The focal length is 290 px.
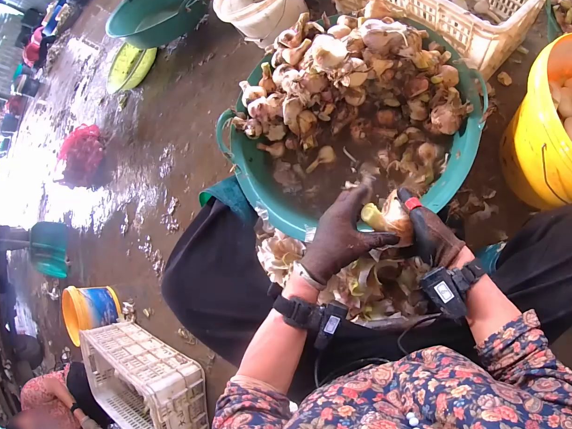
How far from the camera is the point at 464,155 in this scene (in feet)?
1.515

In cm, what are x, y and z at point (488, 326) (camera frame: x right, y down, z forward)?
(24.4, 14.2, 27.3)

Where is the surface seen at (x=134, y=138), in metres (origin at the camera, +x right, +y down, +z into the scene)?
(-0.744, -0.351, 1.198)

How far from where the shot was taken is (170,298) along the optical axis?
444mm

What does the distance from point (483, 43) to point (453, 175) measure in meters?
0.290

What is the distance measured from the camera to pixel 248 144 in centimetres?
68.8

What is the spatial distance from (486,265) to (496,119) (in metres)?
0.419

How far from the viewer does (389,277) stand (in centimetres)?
58.2

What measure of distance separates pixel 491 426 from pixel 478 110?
20.89 inches

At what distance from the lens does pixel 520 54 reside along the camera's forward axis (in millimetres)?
540

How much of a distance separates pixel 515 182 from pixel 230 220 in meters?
0.620

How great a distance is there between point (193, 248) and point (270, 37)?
26.09 inches

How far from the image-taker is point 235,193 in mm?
637

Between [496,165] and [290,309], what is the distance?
0.585 meters

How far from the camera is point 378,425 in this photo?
0.173 m

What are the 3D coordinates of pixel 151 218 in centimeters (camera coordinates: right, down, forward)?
(-56.2, 0.7, 109.6)

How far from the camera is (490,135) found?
561mm

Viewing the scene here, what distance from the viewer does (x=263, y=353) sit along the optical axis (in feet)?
1.105
